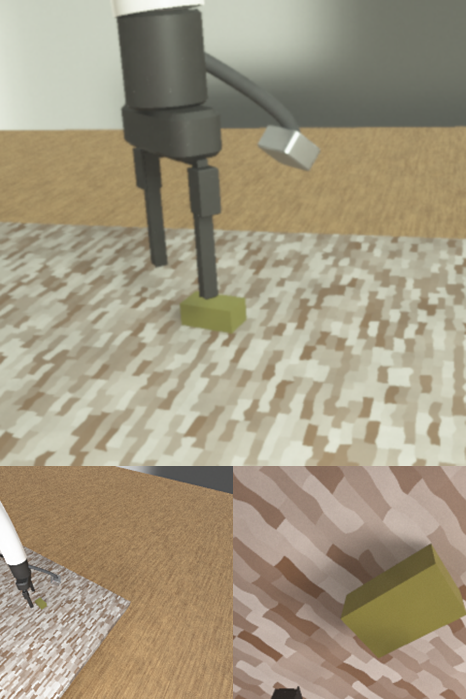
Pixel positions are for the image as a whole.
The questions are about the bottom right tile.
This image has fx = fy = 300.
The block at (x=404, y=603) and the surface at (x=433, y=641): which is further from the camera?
The surface at (x=433, y=641).
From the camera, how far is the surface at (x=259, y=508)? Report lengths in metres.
0.148 m.
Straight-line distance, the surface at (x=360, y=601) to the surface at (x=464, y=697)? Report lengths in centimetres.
11.4 cm.
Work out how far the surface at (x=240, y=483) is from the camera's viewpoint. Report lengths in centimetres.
14.4 cm.
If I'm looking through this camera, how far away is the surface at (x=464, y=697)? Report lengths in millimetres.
191 mm.
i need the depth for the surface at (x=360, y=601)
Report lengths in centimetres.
14.4 cm.
